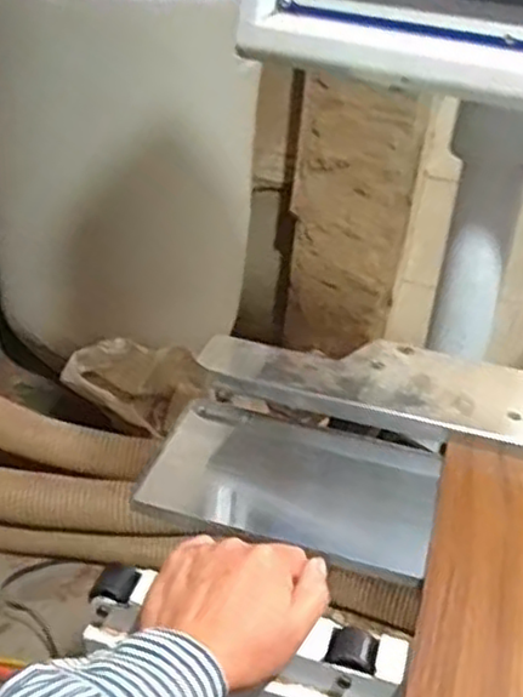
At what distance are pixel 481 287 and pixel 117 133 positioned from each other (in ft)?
3.825

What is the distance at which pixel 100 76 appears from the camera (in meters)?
1.668

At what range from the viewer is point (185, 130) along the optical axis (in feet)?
5.768

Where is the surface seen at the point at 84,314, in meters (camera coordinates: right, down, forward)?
(-0.421, -0.079, 1.939)

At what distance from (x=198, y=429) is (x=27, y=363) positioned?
126.6 cm

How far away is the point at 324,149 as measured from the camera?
77.10 inches

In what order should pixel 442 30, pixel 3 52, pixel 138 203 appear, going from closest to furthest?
pixel 442 30
pixel 3 52
pixel 138 203

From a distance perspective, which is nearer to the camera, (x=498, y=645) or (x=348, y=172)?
(x=498, y=645)

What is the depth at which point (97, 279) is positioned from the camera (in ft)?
6.225

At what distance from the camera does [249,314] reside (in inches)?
99.89

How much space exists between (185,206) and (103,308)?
12.20 inches

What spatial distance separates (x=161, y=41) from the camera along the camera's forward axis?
1623 millimetres

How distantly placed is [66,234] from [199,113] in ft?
1.341

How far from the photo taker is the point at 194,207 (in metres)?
1.914

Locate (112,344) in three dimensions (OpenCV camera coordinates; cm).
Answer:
(-32.8, -0.6, 178.8)

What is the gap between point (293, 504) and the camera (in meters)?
0.972

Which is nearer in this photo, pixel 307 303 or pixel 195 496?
pixel 195 496

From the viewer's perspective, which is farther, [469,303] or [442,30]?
[469,303]

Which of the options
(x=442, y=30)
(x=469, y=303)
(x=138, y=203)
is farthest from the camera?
(x=138, y=203)

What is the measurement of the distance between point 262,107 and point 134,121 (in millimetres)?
550

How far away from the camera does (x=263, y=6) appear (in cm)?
68.4

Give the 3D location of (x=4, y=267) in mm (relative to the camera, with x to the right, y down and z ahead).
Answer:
(-607, -189, 1938)

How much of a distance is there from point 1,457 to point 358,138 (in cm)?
110.4
